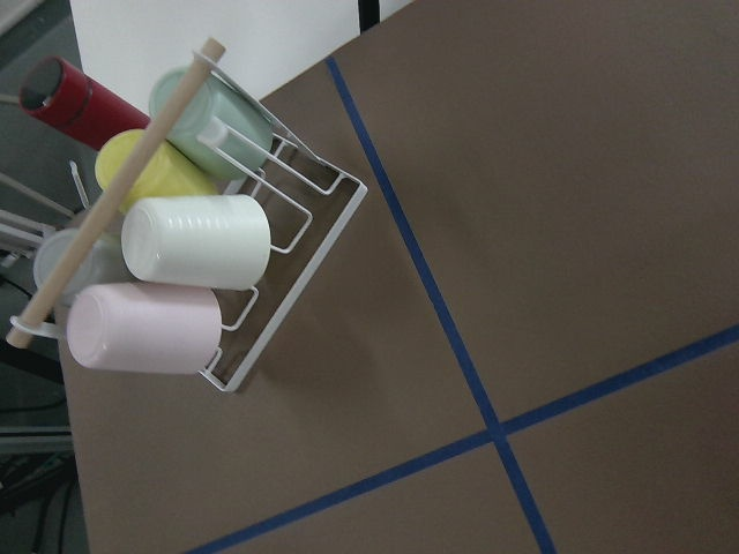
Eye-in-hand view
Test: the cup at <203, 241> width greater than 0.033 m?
yes
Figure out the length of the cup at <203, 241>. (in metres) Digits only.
0.100
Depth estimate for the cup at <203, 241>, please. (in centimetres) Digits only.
36.9
